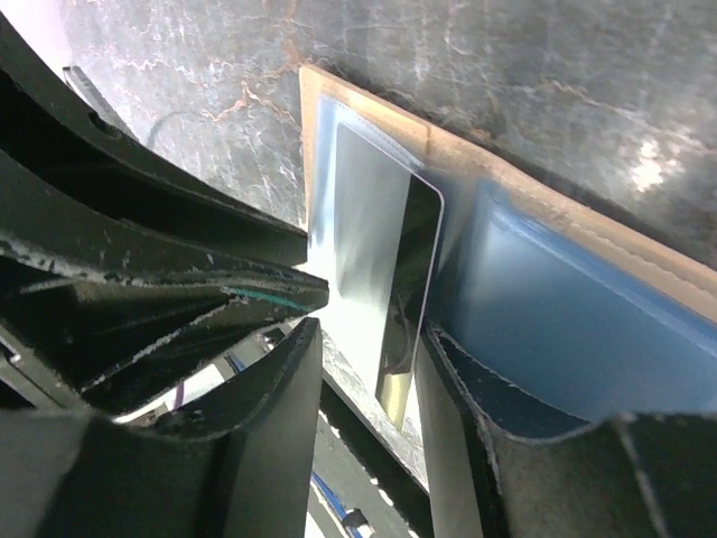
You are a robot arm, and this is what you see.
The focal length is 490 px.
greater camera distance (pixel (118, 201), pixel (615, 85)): Pixel (118, 201).
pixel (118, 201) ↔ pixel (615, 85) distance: 4.9 in.
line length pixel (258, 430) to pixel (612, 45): 3.4 in.
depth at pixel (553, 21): 3.5 in.
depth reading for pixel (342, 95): 5.8 in.
